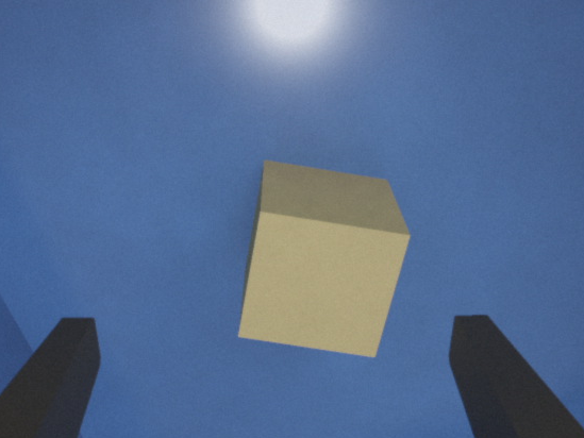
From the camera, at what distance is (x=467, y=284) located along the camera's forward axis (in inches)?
10.09

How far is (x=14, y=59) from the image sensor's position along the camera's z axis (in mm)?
216

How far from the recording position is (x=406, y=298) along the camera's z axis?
25.9 cm

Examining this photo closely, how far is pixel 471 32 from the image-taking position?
215 millimetres

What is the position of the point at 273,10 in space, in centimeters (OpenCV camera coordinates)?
(-0.6, -6.9, 21.1)

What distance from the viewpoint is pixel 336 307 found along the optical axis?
20.6 centimetres

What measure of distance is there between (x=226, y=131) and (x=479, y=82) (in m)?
0.089

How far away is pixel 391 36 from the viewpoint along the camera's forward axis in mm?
215

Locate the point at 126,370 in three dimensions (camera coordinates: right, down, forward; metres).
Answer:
(-0.071, 0.065, 0.272)

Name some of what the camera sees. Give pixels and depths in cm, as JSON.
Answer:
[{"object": "block", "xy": [321, 259], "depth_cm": 19.9}, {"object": "bin", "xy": [160, 133], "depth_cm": 22.8}]

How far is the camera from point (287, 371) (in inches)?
10.76

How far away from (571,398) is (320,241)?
155mm

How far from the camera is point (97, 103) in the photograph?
22.3 cm
